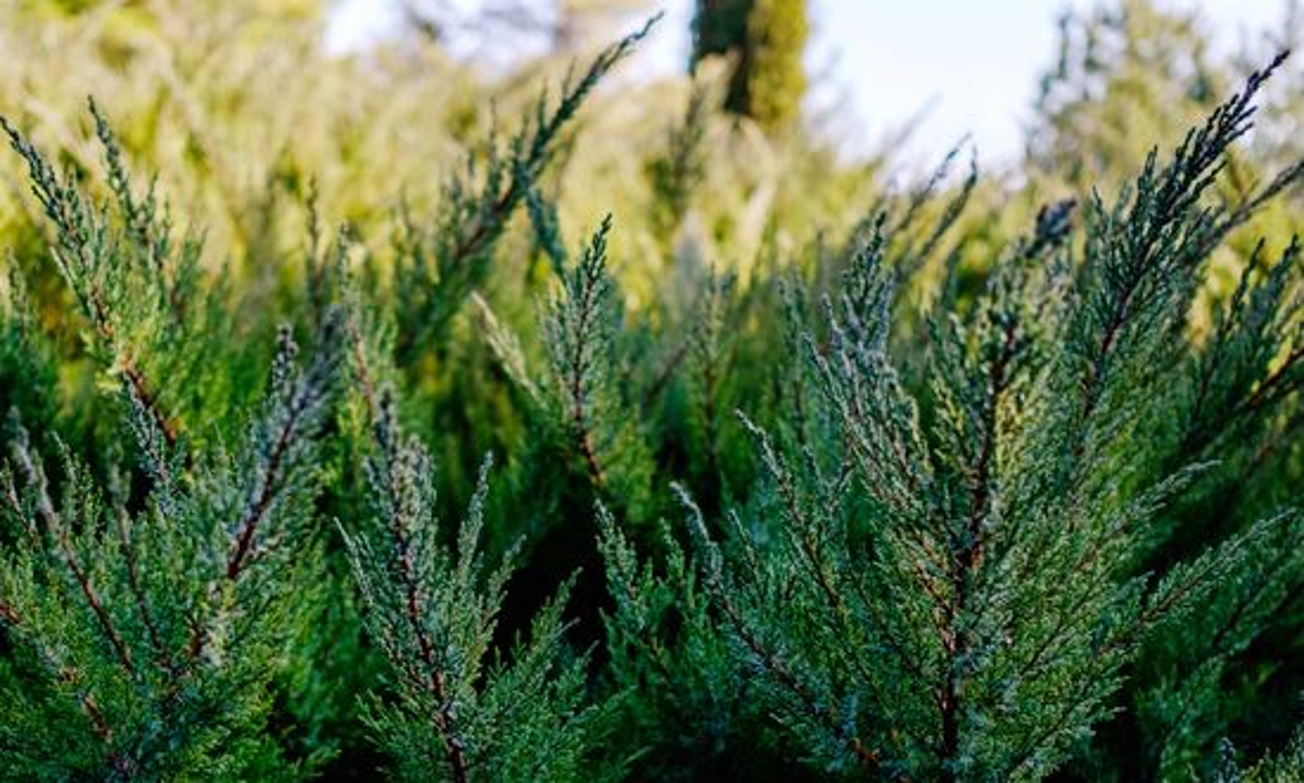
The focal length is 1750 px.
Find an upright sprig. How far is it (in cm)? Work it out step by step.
Pixel: (484, 207)
Endpoints: (397, 347), (657, 15)
Span in pixels = √((657 − 397)² + (347 − 15)²) = 422 px
Physical span ≈ 30.0 cm
Depth = focal length × physical span / span in pixels = 1750 × 30.0 / 422 = 124.4 cm
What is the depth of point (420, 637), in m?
0.857
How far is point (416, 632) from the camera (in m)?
0.856
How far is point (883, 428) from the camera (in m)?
0.843
